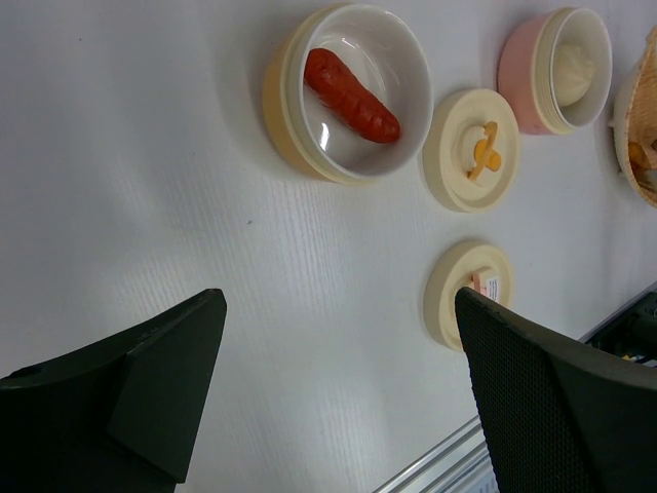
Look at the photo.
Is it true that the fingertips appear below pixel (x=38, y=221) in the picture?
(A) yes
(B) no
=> (A) yes
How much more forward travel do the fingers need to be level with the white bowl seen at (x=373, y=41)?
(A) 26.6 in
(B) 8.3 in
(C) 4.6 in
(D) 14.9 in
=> (B) 8.3 in
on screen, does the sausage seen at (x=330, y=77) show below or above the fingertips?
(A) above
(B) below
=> (A) above
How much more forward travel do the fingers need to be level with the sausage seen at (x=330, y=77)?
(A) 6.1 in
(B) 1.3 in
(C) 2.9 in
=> (A) 6.1 in
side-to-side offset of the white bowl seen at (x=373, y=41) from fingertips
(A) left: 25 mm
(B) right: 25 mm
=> (B) right: 25 mm
